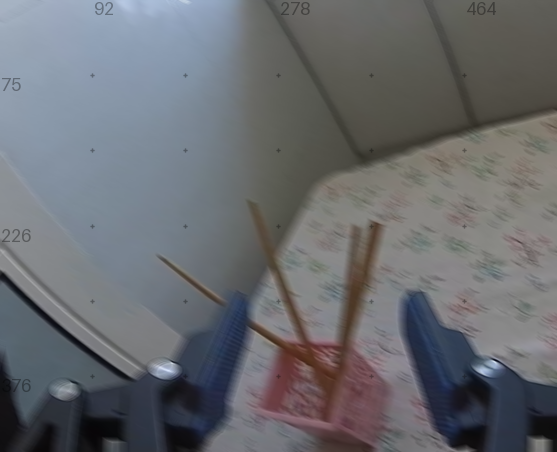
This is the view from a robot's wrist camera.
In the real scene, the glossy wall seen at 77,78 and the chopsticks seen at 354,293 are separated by 0.509m, point to point.
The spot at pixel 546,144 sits 0.400m from the camera.
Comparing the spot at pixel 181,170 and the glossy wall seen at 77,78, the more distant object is the spot at pixel 181,170.
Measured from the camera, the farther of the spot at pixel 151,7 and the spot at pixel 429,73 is the spot at pixel 429,73.
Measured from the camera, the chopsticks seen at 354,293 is 0.247m away.
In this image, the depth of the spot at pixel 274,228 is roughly 0.792m.
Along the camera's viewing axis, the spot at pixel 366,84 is 0.967m out.
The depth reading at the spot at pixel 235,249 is 0.692m.
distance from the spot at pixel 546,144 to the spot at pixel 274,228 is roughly 0.568m
